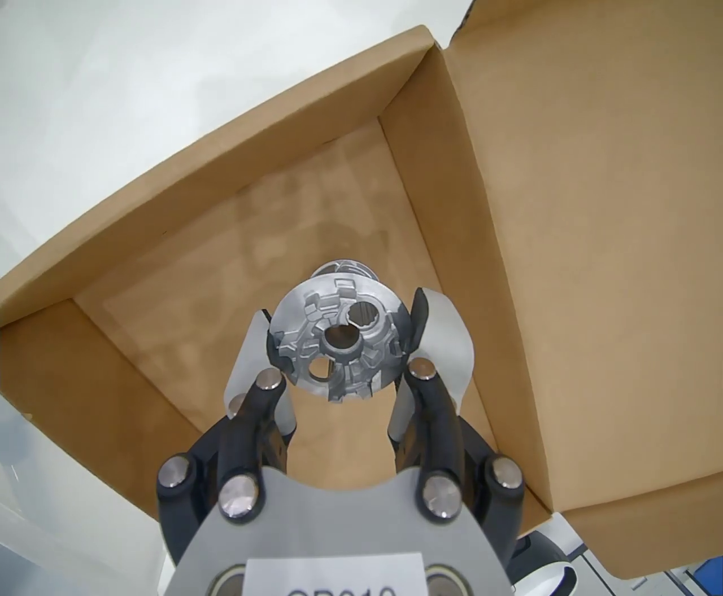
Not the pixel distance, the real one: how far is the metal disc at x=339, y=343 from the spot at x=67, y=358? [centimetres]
15.1 cm
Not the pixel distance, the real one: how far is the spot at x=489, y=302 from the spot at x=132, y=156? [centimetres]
20.9 cm
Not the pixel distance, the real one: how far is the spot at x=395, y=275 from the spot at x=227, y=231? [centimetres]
10.8 cm
